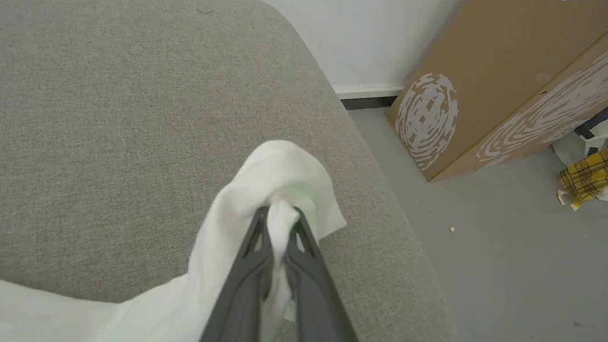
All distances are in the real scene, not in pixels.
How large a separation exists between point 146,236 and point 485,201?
2.970 ft

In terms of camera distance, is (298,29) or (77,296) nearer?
(77,296)

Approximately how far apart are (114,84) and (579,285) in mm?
1113

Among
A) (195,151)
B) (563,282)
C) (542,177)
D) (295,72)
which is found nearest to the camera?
(195,151)

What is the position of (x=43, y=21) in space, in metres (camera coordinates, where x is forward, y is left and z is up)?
(0.233, 0.236, 0.136)

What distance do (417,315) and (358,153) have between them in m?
0.141

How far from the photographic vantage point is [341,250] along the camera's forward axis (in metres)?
0.204

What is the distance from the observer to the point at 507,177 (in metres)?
0.922

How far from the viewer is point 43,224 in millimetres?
142

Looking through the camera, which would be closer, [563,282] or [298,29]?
[298,29]

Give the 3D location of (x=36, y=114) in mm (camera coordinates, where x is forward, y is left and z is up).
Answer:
(176, 183, 39)

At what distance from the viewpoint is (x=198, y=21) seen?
1.003ft

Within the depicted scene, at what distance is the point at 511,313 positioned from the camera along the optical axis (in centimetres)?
66.7

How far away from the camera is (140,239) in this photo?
0.512 ft

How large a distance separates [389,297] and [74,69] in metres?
0.293

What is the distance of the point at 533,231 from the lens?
2.730 ft

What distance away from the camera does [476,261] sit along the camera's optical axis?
716mm
